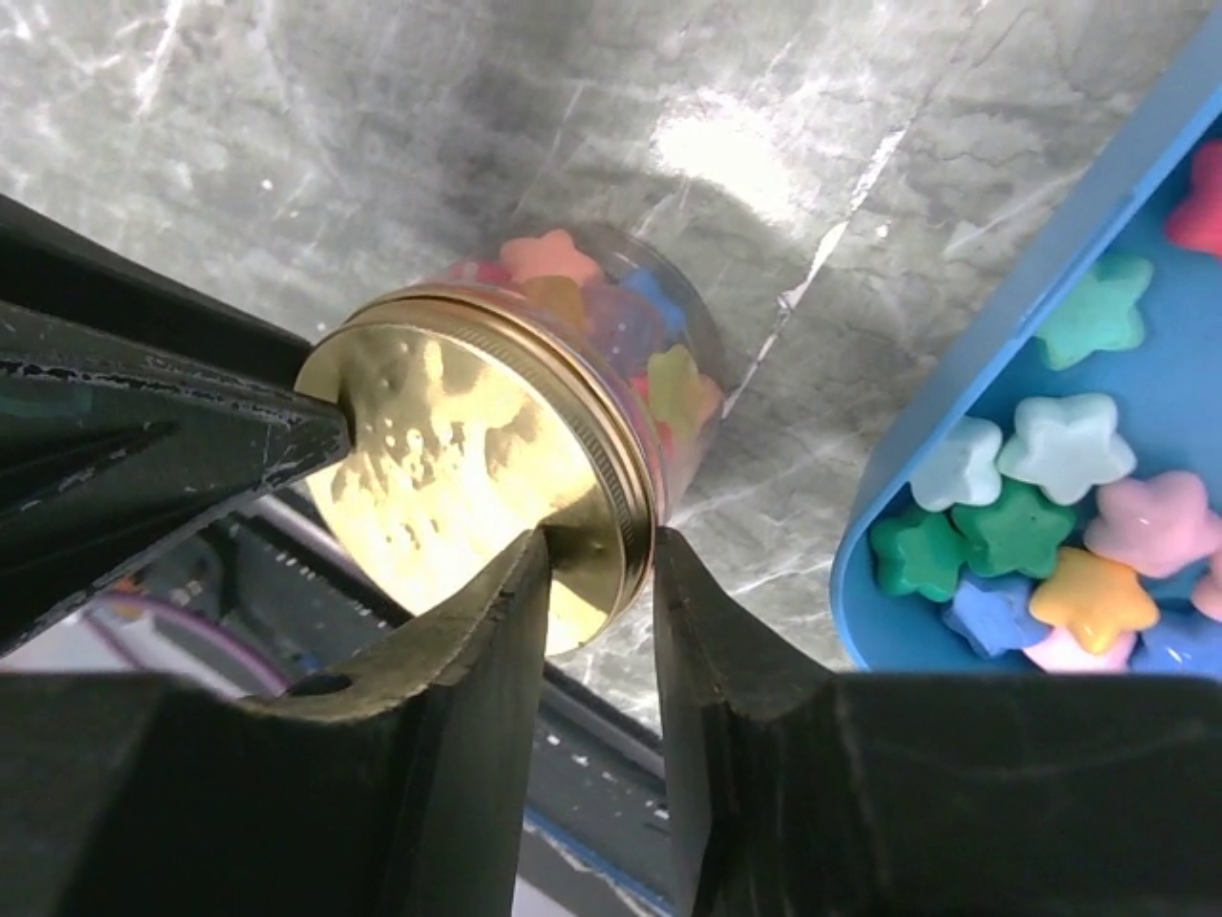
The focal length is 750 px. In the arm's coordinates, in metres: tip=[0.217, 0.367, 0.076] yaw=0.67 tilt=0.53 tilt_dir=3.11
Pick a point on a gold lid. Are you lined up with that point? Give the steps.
Gold lid: pixel (489, 440)
Spot straight below the gripper: (598, 547)
Gap right in the image ≈ -0.020 m
Gap up in the image ≈ 0.021 m
Image right, in the arm's axes = (cos(yaw), sin(yaw)) = (cos(0.67), sin(0.67)) = (0.784, 0.621)
Image up, in the arm's axes = (-sin(yaw), cos(yaw)) = (-0.621, 0.784)
Move = gap right × image right + gap up × image up = -0.020 × (0.784, 0.621) + 0.021 × (-0.621, 0.784) = (-0.029, 0.004) m
New position = tip + move = (0.217, 0.367) + (-0.029, 0.004) = (0.188, 0.371) m
Length of the move = √((-0.029)² + 0.004²) = 0.029 m
Lined up (within 0.02 m)? 0.029 ≥ 0.02, so no
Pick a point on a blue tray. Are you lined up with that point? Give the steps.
Blue tray: pixel (1117, 209)
Spot straight below the gripper: (598, 547)
Gap right in the image ≈ 0.073 m
Gap up in the image ≈ 0.068 m
Image right, in the arm's axes = (cos(yaw), sin(yaw)) = (cos(0.67), sin(0.67)) = (0.784, 0.621)
Image up, in the arm's axes = (-sin(yaw), cos(yaw)) = (-0.621, 0.784)
Move = gap right × image right + gap up × image up = 0.073 × (0.784, 0.621) + 0.068 × (-0.621, 0.784) = (0.015, 0.099) m
New position = tip + move = (0.217, 0.367) + (0.015, 0.099) = (0.232, 0.466) m
Length of the move = √(0.015² + 0.099²) = 0.100 m
Lined up (within 0.02 m)? 0.100 ≥ 0.02, so no
